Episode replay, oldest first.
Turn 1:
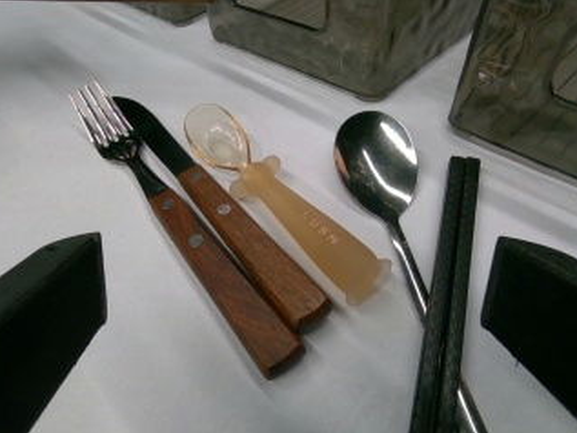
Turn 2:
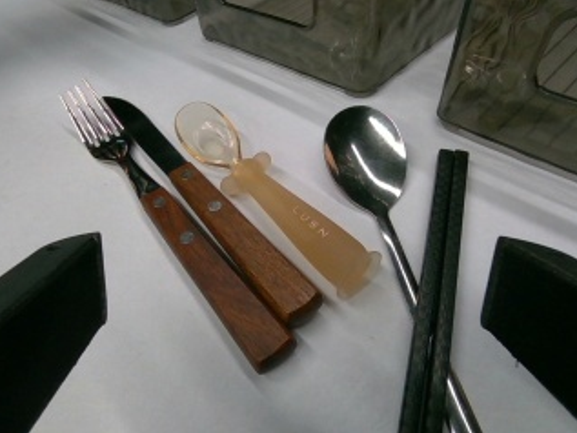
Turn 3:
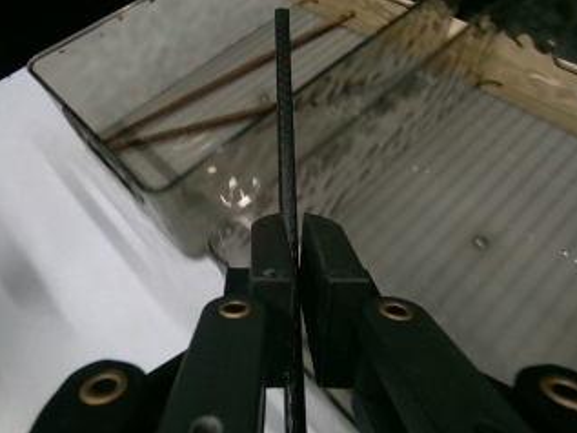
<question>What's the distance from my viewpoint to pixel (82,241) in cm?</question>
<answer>25.7 centimetres or so.</answer>
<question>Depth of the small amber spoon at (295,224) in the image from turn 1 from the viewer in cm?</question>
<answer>Roughly 15.7 centimetres from the viewpoint.</answer>
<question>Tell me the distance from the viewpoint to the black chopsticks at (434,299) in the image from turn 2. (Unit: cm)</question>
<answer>It's about 14.0 centimetres away.</answer>
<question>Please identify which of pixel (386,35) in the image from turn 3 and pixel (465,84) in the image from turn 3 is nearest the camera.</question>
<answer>That's pixel (386,35) in the image from turn 3.</answer>
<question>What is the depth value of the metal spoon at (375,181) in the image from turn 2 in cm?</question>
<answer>That's 17.4 centimetres.</answer>
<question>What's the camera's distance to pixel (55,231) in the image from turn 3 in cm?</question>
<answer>Estimated at 26.2 centimetres.</answer>
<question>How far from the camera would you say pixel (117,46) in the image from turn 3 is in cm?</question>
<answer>I'd estimate 27.7 centimetres.</answer>
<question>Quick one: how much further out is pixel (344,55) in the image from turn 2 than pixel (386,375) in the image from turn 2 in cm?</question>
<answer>Around 8.2 centimetres, I think.</answer>
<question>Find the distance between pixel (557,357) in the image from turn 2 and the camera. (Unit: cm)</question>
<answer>I'd say 7.6 centimetres.</answer>
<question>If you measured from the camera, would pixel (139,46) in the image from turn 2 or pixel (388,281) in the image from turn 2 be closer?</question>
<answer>Looks like pixel (388,281) in the image from turn 2.</answer>
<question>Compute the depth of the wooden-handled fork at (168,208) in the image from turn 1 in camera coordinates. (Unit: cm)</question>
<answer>I'd say 17.0 centimetres.</answer>
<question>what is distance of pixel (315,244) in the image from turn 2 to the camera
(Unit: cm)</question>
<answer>That's 14.4 centimetres.</answer>
